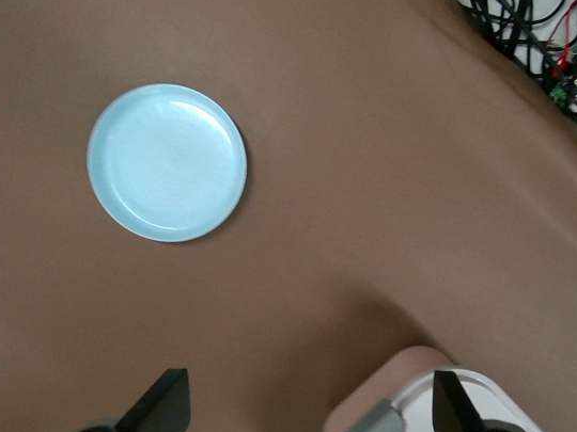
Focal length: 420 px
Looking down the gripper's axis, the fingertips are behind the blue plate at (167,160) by 34.8 centimetres.
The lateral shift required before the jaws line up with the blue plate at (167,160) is 19.6 centimetres to the left.
